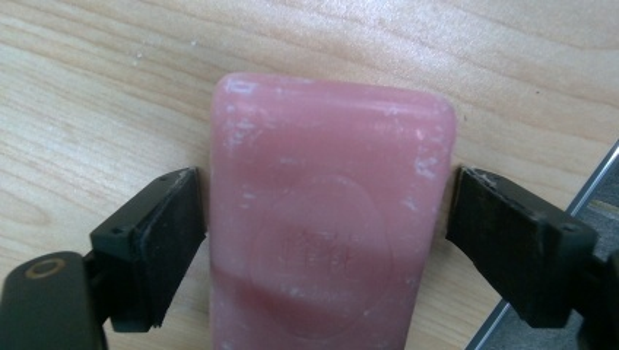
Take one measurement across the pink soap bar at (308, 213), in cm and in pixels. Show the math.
Actual size ≈ 4.4 cm
Edges: (211, 210), (435, 217)
Size in the image = √((435 - 211)² + (217 - 210)²) = 224 px
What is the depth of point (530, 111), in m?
0.09
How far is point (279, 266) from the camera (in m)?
0.06
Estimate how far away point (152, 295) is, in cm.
6.3
